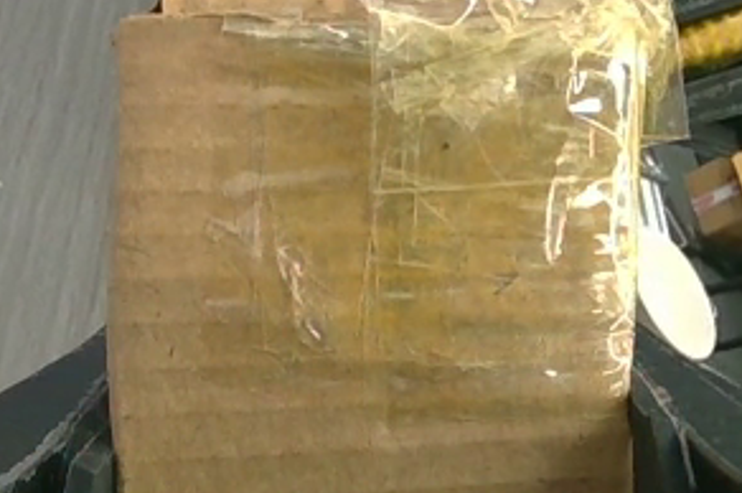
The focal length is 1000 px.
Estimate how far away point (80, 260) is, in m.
0.503
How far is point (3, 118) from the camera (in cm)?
51.1
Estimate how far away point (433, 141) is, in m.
0.095
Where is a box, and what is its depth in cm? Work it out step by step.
Pixel: (372, 242)
Edge pixels: (111, 363), (627, 381)
Apparent size = √((627 - 111)² + (381 - 363)²) = 516 px
True size ≈ 4.9 cm
Depth = focal length × true size / apparent size = 1000 × 4.9 / 516 = 9.5 cm
